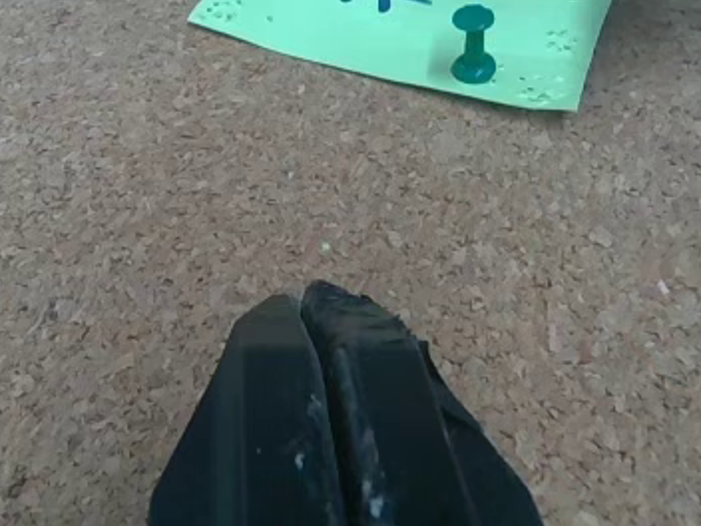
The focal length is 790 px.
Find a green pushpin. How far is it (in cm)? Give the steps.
Pixel: (472, 68)
Edges: (473, 4), (473, 82)
Size in pixels = 82 - 4 = 78 px
Real size ≈ 1.4 cm
Depth = focal length · real size / size in pixels = 790 · 1.4 / 78 = 14.2 cm
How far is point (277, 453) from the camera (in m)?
0.07
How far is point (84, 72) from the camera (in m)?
0.15
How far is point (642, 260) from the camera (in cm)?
11.5
